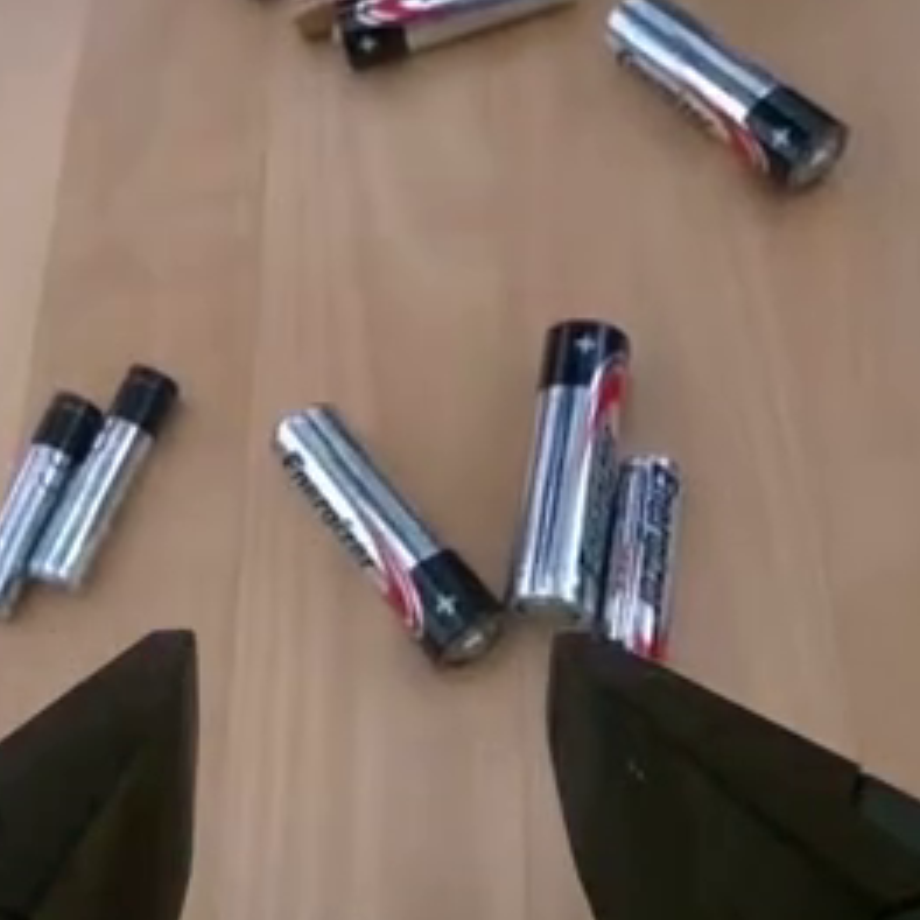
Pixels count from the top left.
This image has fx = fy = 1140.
**Question:** If a caption for this image read 'the silvery battery at pixel column 435, row 592 is on the right, the silver-and-black battery at pixel column 589, row 351 is on the left', would the caption contain an error?
a) yes
b) no
**Answer:** a) yes

**Question:** With the origin at the silvery battery at pixel column 435, row 592 and x increasing to the left in the image, is the thin dark battery at pixel column 753, row 110's x coordinate negative or positive?
a) positive
b) negative
**Answer:** b) negative

**Question:** If the thin dark battery at pixel column 753, row 110 were knocked directly away from the silver-and-black battery at pixel column 589, row 351, would it slide toward the right or left edge of the picture?
a) right
b) left
**Answer:** a) right

